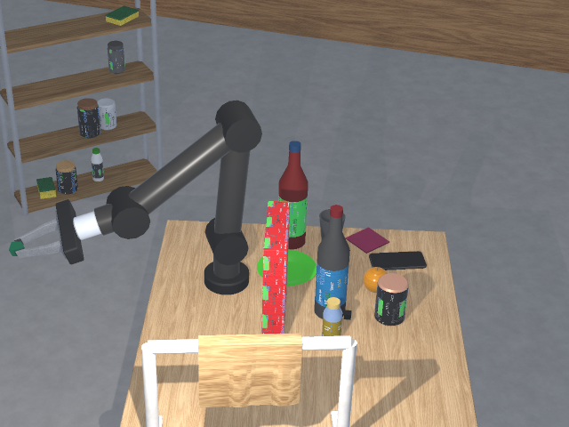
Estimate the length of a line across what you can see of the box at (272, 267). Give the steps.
Real size ~ 5.1 cm
Endpoints: (263, 267), (286, 268)
Size in pixels = sqrt((286 - 263)**2 + (268 - 267)**2) = 23 px
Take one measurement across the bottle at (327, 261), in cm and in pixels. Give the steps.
Real size ~ 7.3 cm
Endpoints: (317, 261), (348, 263)
Size in pixels = sqrt((348 - 317)**2 + (263 - 261)**2) = 31 px
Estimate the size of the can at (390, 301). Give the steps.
Real size ~ 12.6 cm
Endpoints: (388, 326), (394, 273)
Size in pixels = sqrt((394 - 388)**2 + (326 - 273)**2) = 53 px
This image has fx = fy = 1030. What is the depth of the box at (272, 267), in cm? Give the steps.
Depth = focal length * real size / size in pixels = 1030 * 5.1 / 23 = 228.4 cm
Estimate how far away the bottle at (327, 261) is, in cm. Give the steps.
Depth = focal length * real size / size in pixels = 1030 * 7.3 / 31 = 242.5 cm
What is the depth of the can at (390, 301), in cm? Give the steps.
Depth = focal length * real size / size in pixels = 1030 * 12.6 / 53 = 244.9 cm
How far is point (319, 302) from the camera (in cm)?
247.1
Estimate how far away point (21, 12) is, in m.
5.724
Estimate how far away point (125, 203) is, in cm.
233.0
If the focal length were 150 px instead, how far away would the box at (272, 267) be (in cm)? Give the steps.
Depth = focal length * real size / size in pixels = 150 * 5.1 / 23 = 33.3 cm
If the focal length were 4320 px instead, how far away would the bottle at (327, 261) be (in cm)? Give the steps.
Depth = focal length * real size / size in pixels = 4320 * 7.3 / 31 = 1017.3 cm
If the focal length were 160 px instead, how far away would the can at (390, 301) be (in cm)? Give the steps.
Depth = focal length * real size / size in pixels = 160 * 12.6 / 53 = 38.0 cm
